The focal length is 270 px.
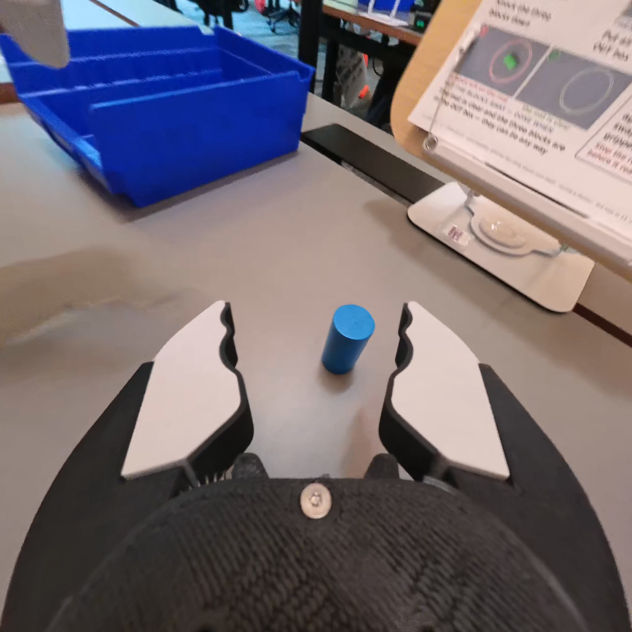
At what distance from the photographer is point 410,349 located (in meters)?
0.093

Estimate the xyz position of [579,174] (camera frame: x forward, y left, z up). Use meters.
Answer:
(0.210, -0.208, 0.111)

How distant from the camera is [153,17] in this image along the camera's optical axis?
0.697 meters

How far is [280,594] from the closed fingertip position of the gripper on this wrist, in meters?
0.116

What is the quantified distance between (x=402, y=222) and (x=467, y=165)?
0.121m

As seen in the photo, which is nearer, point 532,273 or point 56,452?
point 56,452

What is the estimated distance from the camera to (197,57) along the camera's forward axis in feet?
1.366

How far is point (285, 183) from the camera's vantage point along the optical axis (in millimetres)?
376

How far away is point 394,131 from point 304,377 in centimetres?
27.9

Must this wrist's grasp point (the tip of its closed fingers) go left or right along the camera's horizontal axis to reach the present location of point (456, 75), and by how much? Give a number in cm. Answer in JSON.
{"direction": "right", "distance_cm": 13.0}

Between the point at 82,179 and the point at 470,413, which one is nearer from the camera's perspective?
the point at 470,413

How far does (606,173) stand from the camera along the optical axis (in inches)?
7.96

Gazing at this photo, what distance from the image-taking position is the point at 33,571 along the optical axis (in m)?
0.044

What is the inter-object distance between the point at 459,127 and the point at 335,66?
7.781ft

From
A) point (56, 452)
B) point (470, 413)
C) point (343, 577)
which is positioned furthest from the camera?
point (56, 452)

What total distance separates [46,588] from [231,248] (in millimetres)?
279

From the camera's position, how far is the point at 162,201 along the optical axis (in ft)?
1.049

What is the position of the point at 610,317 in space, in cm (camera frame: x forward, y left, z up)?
(30.6, -33.9, -0.1)

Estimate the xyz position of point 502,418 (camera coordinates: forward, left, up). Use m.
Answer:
(0.070, -0.049, -0.027)

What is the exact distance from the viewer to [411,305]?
0.392ft

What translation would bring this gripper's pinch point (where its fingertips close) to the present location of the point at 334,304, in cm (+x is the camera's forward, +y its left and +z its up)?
(12.1, -1.8, 0.4)

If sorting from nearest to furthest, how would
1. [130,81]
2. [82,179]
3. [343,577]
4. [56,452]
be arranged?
[343,577] → [56,452] → [82,179] → [130,81]

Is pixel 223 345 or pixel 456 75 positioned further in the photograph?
pixel 456 75

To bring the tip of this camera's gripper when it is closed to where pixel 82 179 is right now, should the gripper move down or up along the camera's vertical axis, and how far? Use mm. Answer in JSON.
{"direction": "up", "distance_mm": 158}

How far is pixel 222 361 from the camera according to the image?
3.43 inches

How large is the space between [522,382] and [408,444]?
24.2 centimetres

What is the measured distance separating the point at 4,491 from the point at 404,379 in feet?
0.778
